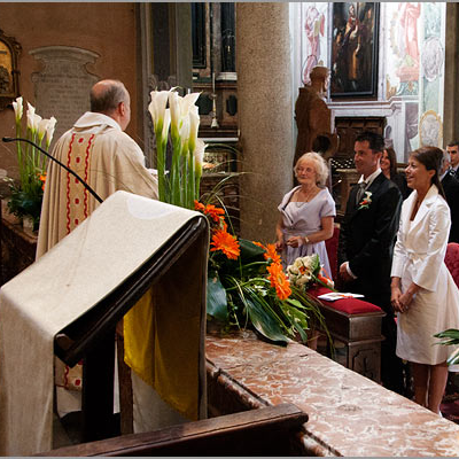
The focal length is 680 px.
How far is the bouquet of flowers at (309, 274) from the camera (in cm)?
354.5
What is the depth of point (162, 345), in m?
1.50
